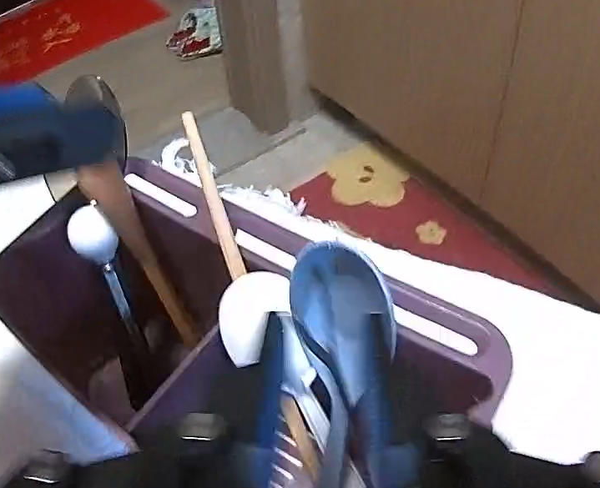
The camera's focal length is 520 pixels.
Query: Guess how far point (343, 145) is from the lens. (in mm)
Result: 1145
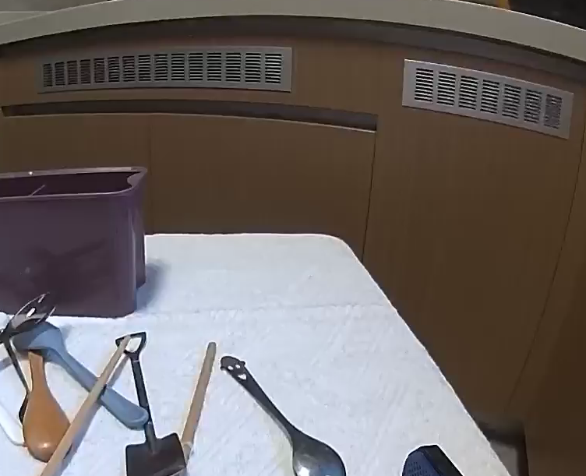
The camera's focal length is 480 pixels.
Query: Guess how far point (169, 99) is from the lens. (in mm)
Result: 894
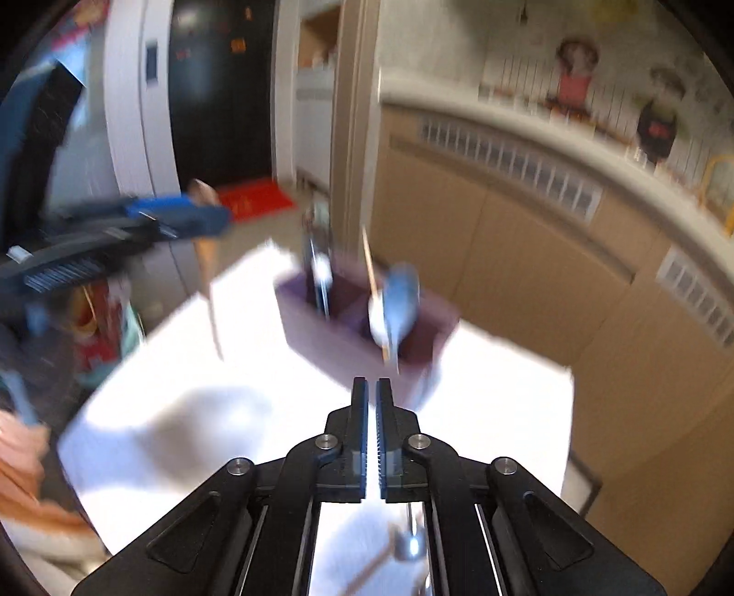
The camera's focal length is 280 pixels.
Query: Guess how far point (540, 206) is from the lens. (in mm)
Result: 556
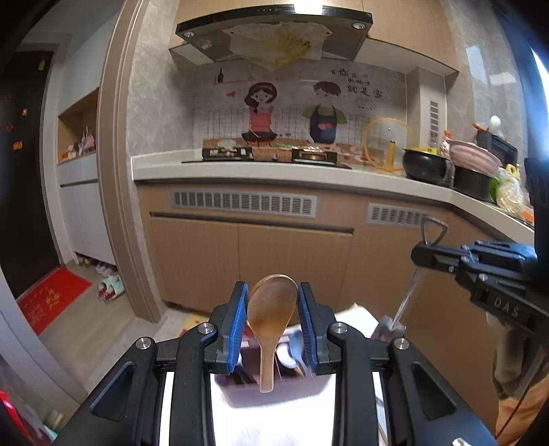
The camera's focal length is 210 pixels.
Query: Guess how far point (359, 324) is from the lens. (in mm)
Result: 472
